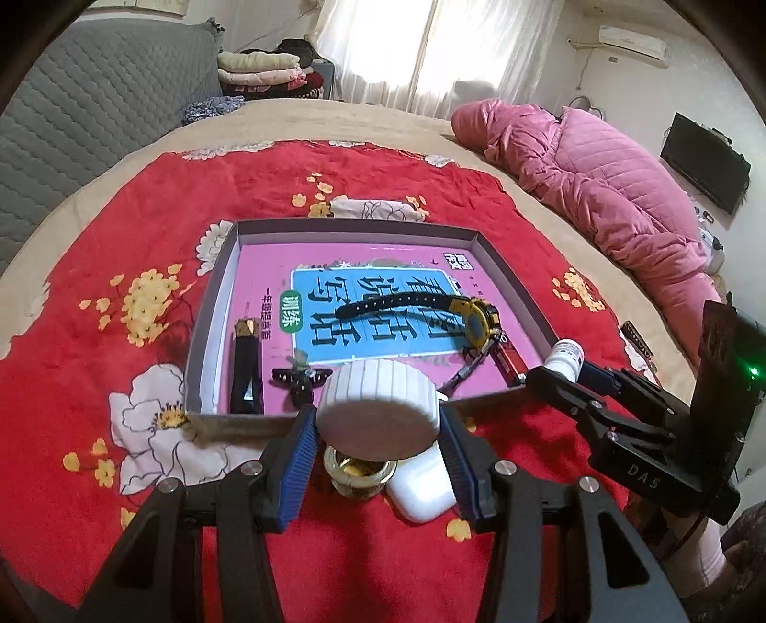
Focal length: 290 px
Coming at the pink quilted coat from the side opposite the shallow box lid: is that the right or left in the camera image? right
A vertical partition drawn in the image halfway between the pink quilted coat and the black-and-yellow wristwatch splits the picture in two. Which part holds the pink quilted coat: left or right? right
If a laser pointer's dot moved from the shallow box lid to the white ribbed jar on a screen displaying this picture, would it travel right or left? right
If objects were handed over in order from the top of the image to the bottom, which of the pink quilted coat or the white ribbed jar would be handed over last? the white ribbed jar
Which of the white ribbed jar or the pink-and-blue booklet would a wiper moving downward from the image's top border reach sooner? the pink-and-blue booklet
If the image centre were the origin and the x-axis pointed right, would the pink-and-blue booklet's x value be negative or positive? negative
